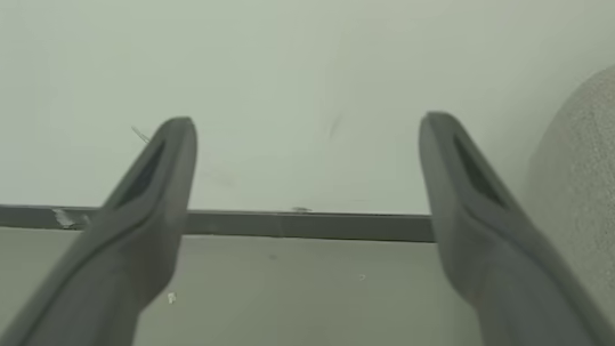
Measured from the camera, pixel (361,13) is 55 cm away.
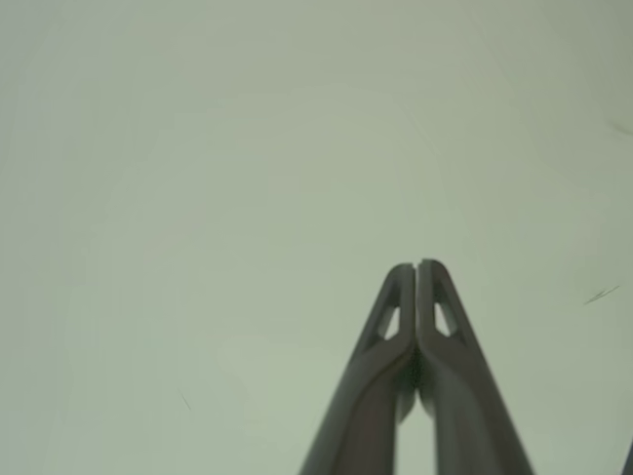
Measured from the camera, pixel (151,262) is 62 cm away.
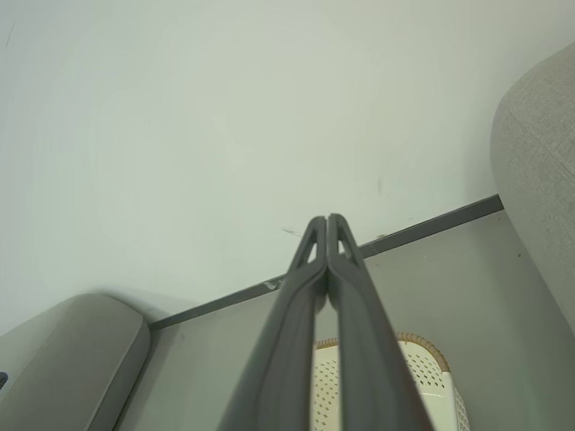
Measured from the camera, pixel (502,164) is 35 cm away.
